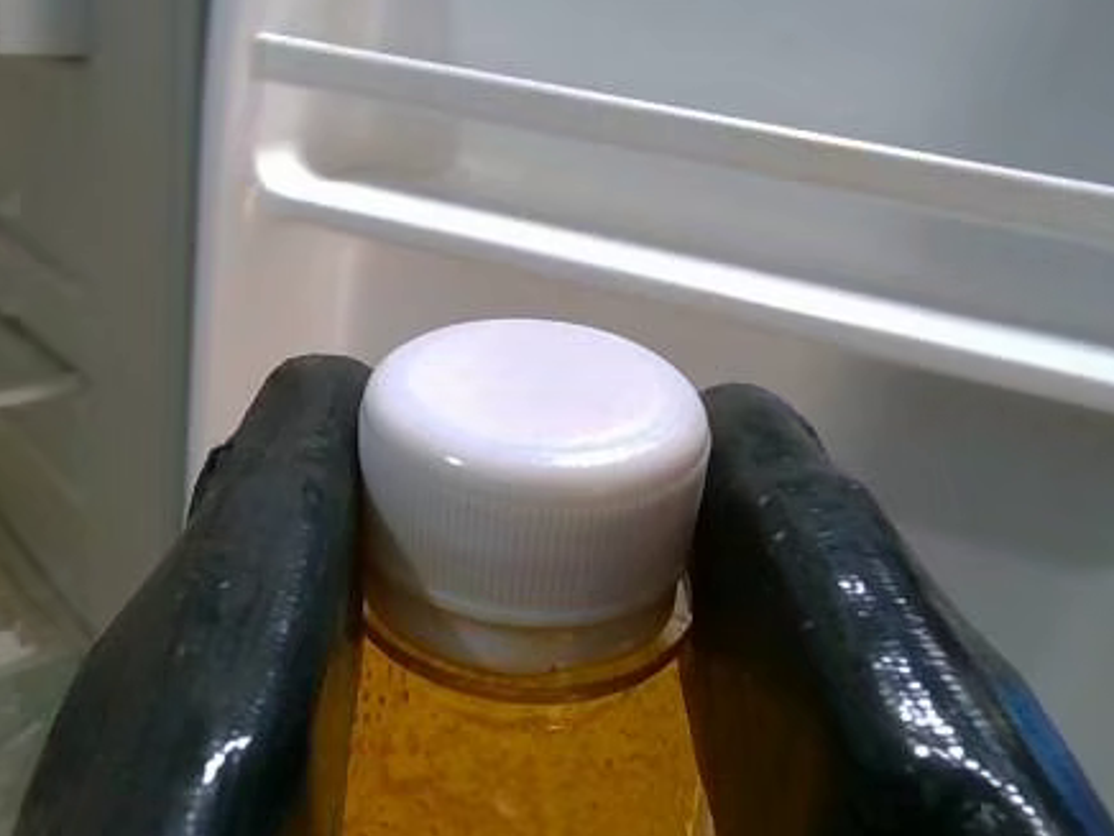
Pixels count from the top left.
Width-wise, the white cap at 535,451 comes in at 0.026 m.
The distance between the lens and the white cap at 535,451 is 0.076 m.
